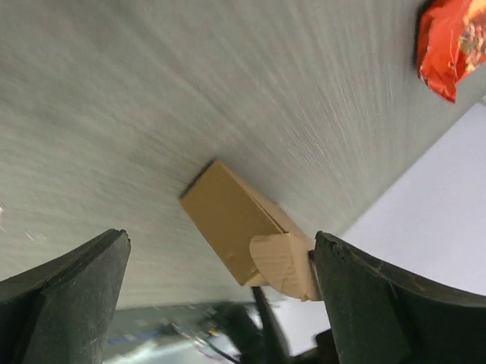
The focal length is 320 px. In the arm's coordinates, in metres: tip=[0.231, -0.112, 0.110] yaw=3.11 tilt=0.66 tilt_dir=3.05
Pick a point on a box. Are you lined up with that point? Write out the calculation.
Box: pixel (262, 247)
Where the gripper would land if lowered straight down: (122, 125)
Offset right in the image ~ 0.046 m
Offset up in the image ~ -0.078 m
Image right, in the arm's axes = (cos(yaw), sin(yaw)) = (cos(3.11), sin(3.11)) = (-1.000, 0.032)
Image up, in the arm's axes = (-sin(yaw), cos(yaw)) = (-0.032, -1.000)
Move = offset right * image right + offset up * image up = 0.046 * (-1.000, 0.032) + (-0.078) * (-0.032, -1.000) = (-0.044, 0.079) m
New position = tip + move = (0.231, -0.112) + (-0.044, 0.079) = (0.187, -0.033) m
Distance to move = sqrt((-0.044)**2 + 0.079**2) = 0.090 m
Lined up (within 0.02 m)? 0.090 >= 0.02, so no
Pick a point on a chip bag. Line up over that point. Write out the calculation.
Chip bag: pixel (453, 26)
Where the gripper would land if lowered straight down: (122, 125)
Offset right in the image ~ 0.380 m
Offset up in the image ~ -0.032 m, after correcting for the viewing angle (in raw pixels, the point is above the landing spot)
Image right, in the arm's axes = (cos(yaw), sin(yaw)) = (cos(3.11), sin(3.11)) = (-1.000, 0.032)
Image up, in the arm's axes = (-sin(yaw), cos(yaw)) = (-0.032, -1.000)
Move = offset right * image right + offset up * image up = 0.380 * (-1.000, 0.032) + (-0.032) * (-0.032, -1.000) = (-0.379, 0.044) m
New position = tip + move = (0.231, -0.112) + (-0.379, 0.044) = (-0.148, -0.068) m
Distance to move = sqrt((-0.379)**2 + 0.044**2) = 0.382 m
Lined up to begin with (within 0.02 m)? 0.382 >= 0.02, so no
